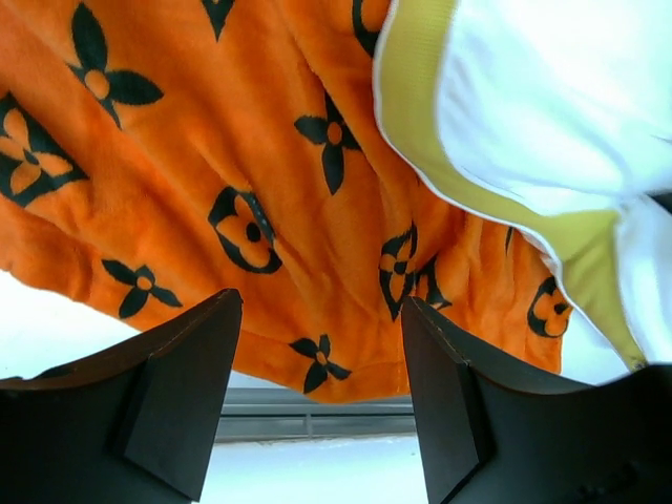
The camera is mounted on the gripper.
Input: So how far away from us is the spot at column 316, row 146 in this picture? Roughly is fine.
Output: About 0.22 meters.
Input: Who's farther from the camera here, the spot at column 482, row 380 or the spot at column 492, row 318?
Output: The more distant is the spot at column 492, row 318.
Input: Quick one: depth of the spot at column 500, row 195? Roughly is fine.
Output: Somewhere near 0.20 meters.
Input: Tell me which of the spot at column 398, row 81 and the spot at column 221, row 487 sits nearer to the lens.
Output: I'd say the spot at column 398, row 81.
